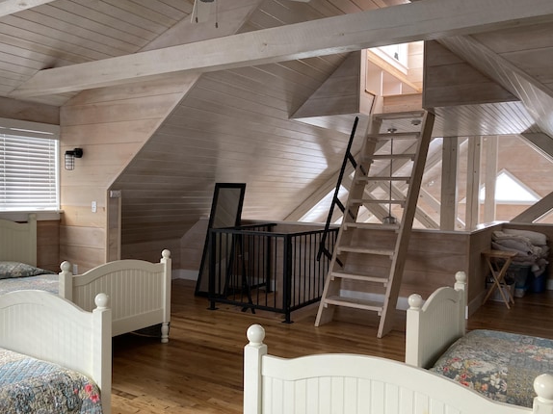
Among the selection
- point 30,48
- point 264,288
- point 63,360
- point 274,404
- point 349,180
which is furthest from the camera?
point 349,180

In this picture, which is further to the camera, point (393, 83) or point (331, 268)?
point (393, 83)

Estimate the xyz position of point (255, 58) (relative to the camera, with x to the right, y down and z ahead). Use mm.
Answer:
(-138, -989, 3478)

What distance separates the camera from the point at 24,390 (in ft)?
6.84

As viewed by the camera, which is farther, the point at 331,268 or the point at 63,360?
the point at 331,268

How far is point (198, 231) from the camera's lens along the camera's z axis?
288 inches

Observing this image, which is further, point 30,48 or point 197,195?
point 197,195

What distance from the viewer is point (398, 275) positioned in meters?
4.84

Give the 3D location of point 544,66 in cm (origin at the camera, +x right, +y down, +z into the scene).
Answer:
(139, -73, 275)

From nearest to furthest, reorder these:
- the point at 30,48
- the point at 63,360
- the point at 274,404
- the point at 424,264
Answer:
the point at 274,404 → the point at 63,360 → the point at 30,48 → the point at 424,264

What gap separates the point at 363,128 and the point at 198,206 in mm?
2433

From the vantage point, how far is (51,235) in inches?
225

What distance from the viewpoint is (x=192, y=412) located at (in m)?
3.03

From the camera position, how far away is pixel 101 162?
17.5ft

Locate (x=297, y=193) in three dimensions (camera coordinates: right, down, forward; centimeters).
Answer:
(34, -23, 863)

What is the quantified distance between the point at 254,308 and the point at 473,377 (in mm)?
3416

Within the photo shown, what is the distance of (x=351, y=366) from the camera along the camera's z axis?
167 cm

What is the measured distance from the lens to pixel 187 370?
12.2ft

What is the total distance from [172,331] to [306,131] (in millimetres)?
3220

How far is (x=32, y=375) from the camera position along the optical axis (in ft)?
7.32

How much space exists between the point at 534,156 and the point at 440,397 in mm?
7956

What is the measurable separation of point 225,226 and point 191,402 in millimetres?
3570

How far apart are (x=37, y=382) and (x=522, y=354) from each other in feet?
7.15
